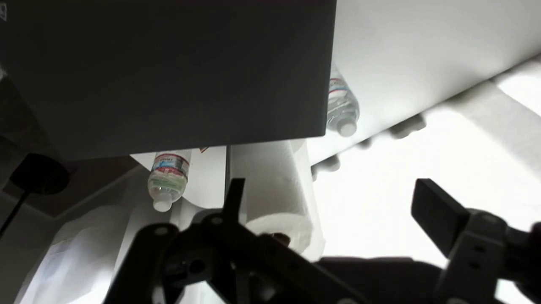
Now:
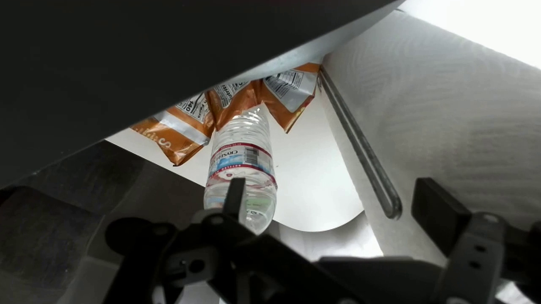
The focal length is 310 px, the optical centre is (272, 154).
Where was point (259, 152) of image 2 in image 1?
[183, 162]
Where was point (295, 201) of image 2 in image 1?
[197, 187]
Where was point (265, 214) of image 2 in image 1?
[179, 192]
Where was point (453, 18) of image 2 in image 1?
hidden
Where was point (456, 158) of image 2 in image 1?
[249, 194]
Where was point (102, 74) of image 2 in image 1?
[136, 135]
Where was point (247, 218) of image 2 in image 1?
[169, 194]
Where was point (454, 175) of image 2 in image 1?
[245, 199]
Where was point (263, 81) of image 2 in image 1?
hidden
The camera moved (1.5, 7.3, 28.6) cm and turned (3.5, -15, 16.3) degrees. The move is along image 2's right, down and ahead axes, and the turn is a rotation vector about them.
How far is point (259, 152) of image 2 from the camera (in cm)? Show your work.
Same point in image 1: (183, 162)
Lens distortion: small
Without the rotation = (183, 162) rotated by (-3.5, 15, -16.3) degrees = (273, 193)
Parallax in y = 193 - 152 = 41 px
Pixels from centre = 193 - 154 = 39 px
Depth = (focal length * move down - pixels from centre * move ahead) / parallax = (310 * 7.3 - 39 * 28.6) / 41 = (2263 - 1115.4) / 41 = 1147.6 / 41 = 28.0 cm
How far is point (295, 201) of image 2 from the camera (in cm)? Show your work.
Same point in image 1: (197, 187)
Lens distortion: small
Without the rotation = (197, 187) rotated by (-3.5, 15, -16.3) degrees = (293, 213)
Parallax in y = 213 - 201 = 12 px
Pixels from centre = 213 - 154 = 59 px
Depth = (focal length * move down - pixels from centre * move ahead) / parallax = (310 * 7.3 - 59 * 28.6) / 12 = (2263 - 1687.4) / 12 = 575.6 / 12 = 48.0 cm
